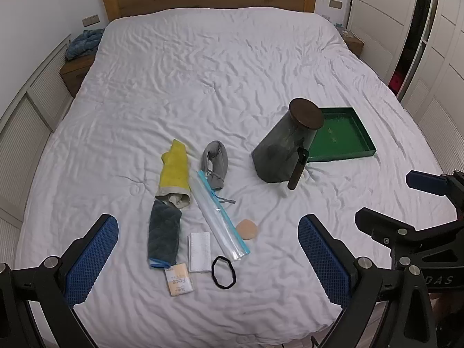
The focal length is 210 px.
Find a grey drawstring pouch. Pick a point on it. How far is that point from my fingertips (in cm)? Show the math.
Where the fingertips would meet: at (204, 209), depth ≈ 13.1 cm
Grey drawstring pouch: at (215, 163), depth ≈ 57.2 cm
Ahead = object depth − fingertip depth = 57.2 − 13.1 = 44.1 cm
Right of the fingertips ≈ 3.0 cm
Down from the fingertips ≈ -0.9 cm
Straight-line distance = √(ahead² + right² + down²) = √(44.1² + 3.0² + (-0.9)²) = 44.2 cm
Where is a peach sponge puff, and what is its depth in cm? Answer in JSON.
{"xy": [247, 229], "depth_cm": 47.7}
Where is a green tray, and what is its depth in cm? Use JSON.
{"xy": [343, 133], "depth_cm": 63.1}
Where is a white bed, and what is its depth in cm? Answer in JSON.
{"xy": [212, 67], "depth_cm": 87.2}
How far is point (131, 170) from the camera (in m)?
0.583
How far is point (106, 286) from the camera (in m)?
0.397
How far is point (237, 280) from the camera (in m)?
0.409
